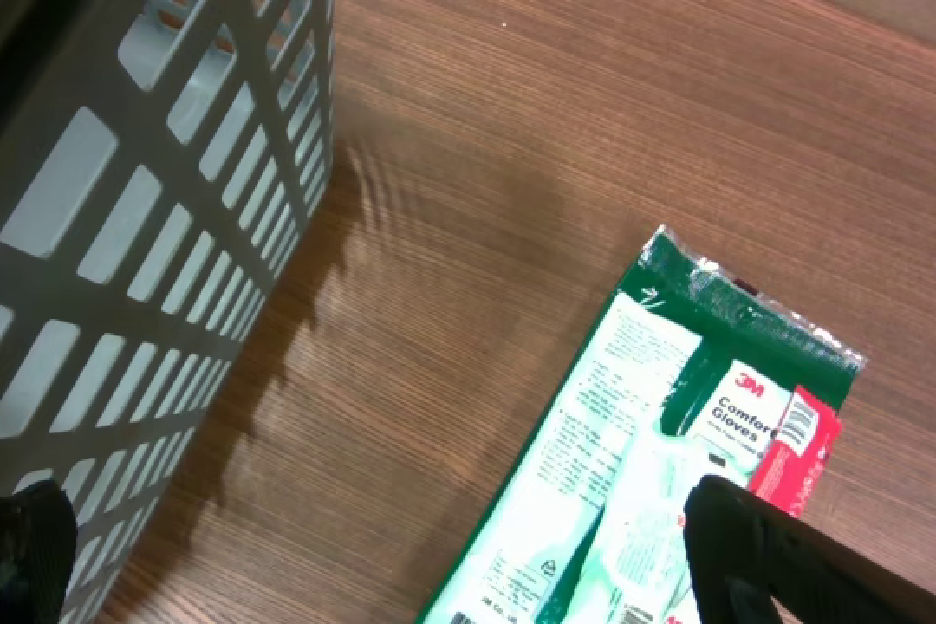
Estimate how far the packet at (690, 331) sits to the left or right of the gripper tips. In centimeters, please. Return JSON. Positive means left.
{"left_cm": -17.0}

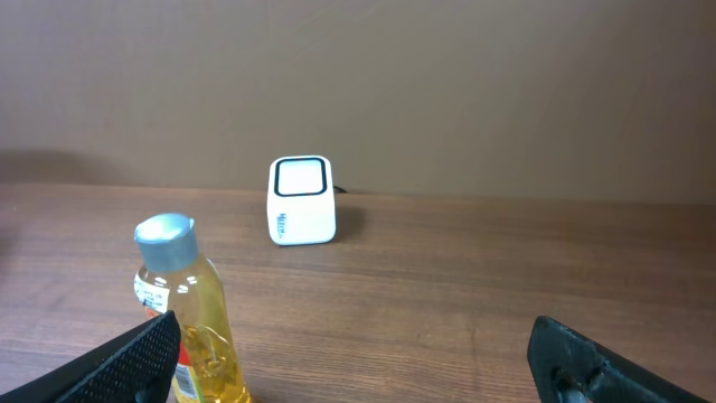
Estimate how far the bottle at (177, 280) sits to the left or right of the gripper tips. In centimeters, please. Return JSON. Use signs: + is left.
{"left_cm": 10.2}

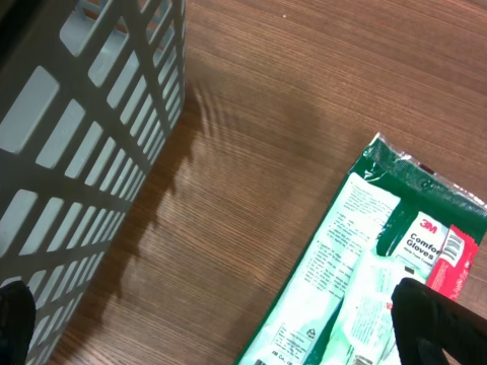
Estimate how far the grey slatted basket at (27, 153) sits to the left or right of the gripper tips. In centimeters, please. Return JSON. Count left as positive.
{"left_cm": 7.5}

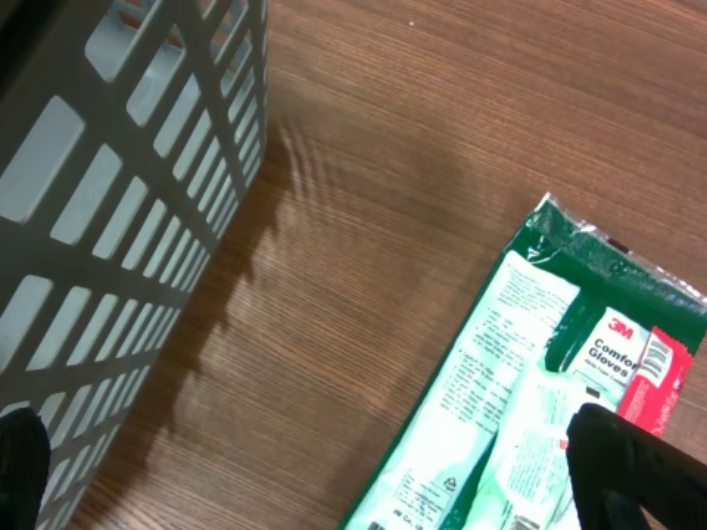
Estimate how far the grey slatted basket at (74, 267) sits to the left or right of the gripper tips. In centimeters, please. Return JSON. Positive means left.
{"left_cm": 7.9}

